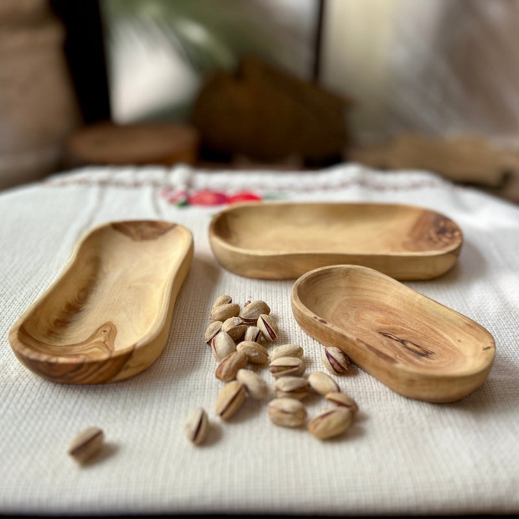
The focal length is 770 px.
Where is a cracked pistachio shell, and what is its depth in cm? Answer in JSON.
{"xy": [330, 422], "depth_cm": 37.4}
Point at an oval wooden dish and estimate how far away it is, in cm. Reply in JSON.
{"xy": [333, 239], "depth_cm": 53.1}
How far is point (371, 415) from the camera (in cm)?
38.5
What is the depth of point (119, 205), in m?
0.596
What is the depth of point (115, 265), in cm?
49.6
